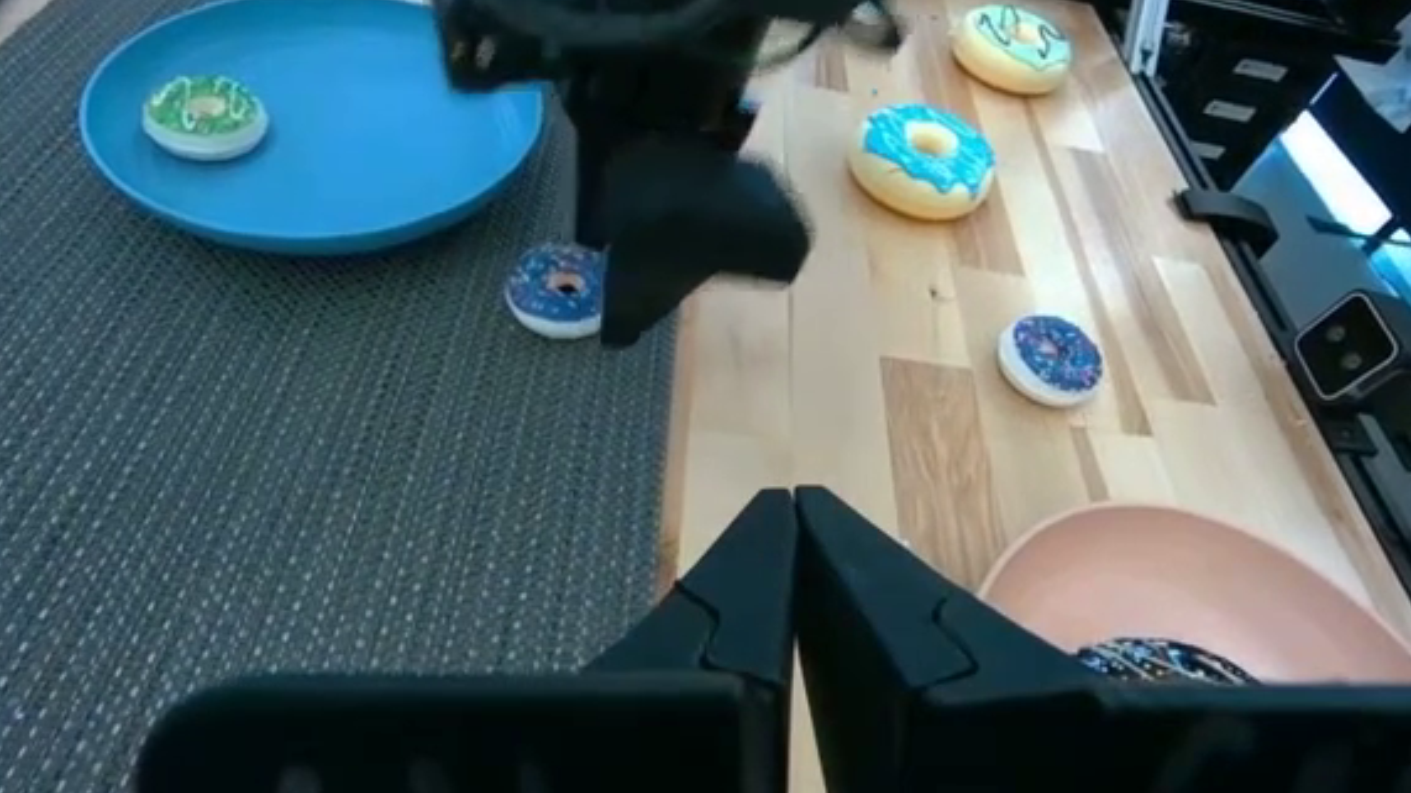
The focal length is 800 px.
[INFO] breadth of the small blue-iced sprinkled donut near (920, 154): 0.077 m
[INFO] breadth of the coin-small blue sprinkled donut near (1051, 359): 0.050 m
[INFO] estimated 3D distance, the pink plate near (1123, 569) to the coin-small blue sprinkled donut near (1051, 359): 0.106 m
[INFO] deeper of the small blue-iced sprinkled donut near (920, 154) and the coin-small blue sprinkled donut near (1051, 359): the small blue-iced sprinkled donut
